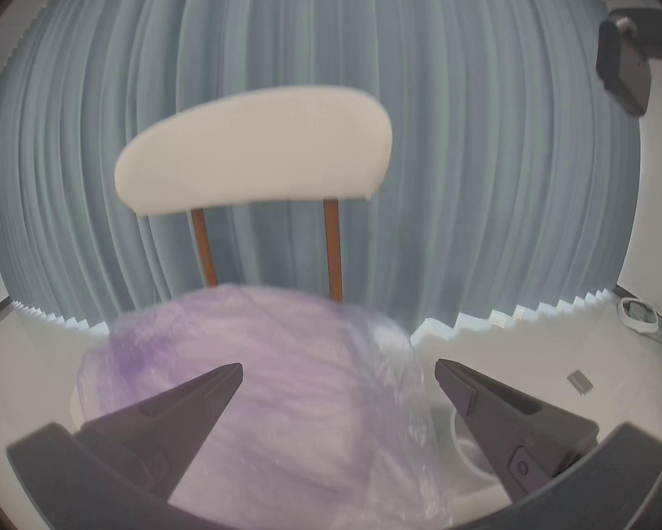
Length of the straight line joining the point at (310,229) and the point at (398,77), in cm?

Straight line: 57.0 centimetres.

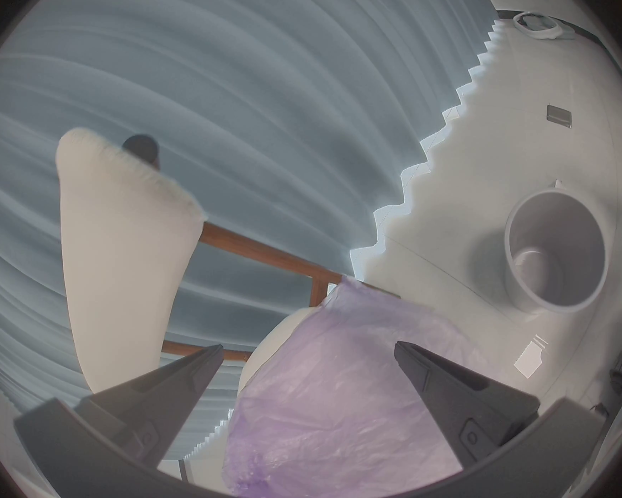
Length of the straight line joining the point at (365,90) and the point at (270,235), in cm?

Straight line: 55.1 centimetres.

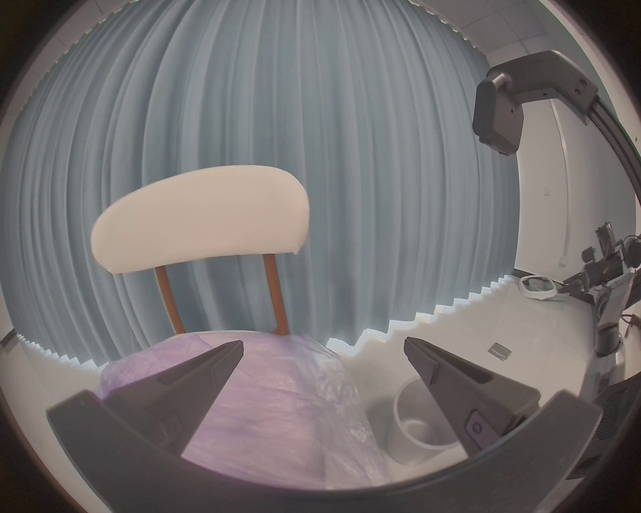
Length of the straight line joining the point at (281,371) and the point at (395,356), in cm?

Straight line: 75.5 centimetres.

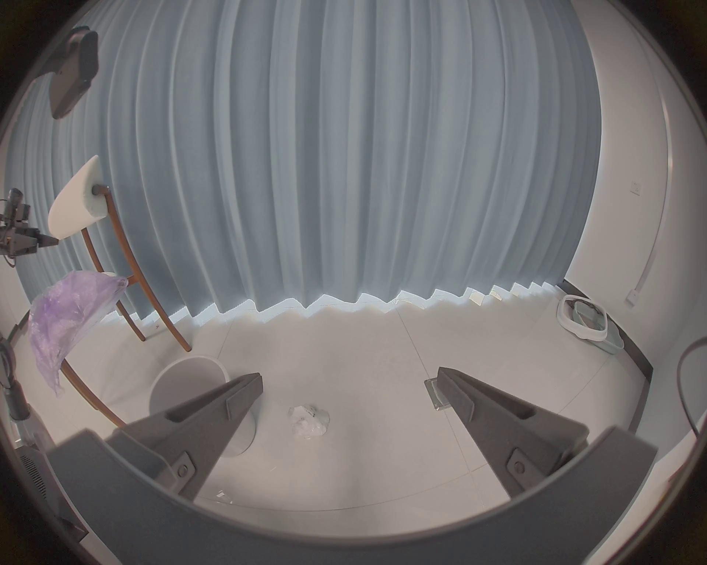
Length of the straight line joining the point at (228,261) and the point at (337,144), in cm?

Straight line: 65.3 centimetres.

